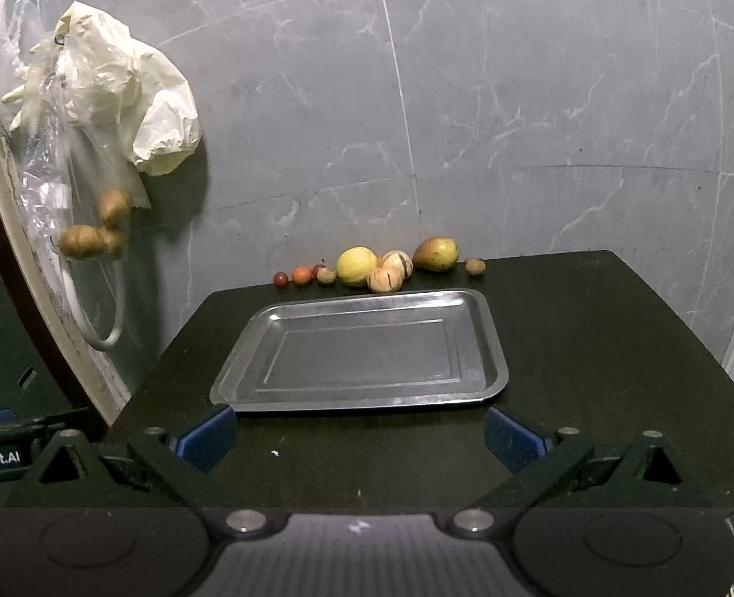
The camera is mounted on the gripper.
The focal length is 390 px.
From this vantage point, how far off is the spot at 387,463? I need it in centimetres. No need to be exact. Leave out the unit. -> 28
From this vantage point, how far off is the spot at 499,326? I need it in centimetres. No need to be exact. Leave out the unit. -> 42
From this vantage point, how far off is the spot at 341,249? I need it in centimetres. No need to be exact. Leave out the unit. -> 59
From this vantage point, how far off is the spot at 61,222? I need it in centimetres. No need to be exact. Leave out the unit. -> 38
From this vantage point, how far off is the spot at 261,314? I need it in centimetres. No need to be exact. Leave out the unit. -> 50
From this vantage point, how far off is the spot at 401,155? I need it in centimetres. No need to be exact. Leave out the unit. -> 51
